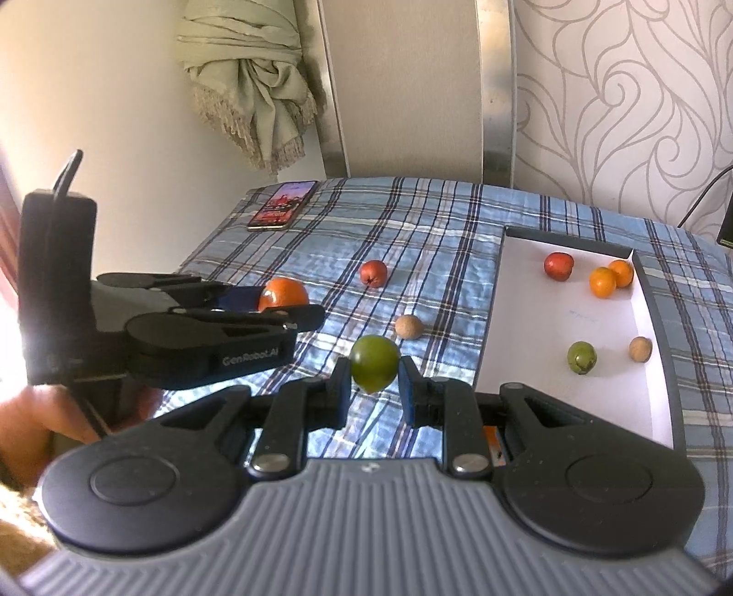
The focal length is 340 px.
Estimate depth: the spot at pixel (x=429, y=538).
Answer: Around 1.5 inches.
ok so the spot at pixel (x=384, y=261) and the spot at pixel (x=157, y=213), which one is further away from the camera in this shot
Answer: The spot at pixel (x=157, y=213).
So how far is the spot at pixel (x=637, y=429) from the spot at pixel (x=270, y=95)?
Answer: Around 28.4 inches.
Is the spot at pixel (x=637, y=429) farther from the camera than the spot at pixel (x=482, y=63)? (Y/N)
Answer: N.
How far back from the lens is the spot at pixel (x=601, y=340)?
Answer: Around 10.9 inches.
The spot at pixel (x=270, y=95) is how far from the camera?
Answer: Around 21.7 inches.
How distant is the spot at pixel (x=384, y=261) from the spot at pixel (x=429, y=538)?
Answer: Around 15.3 inches.
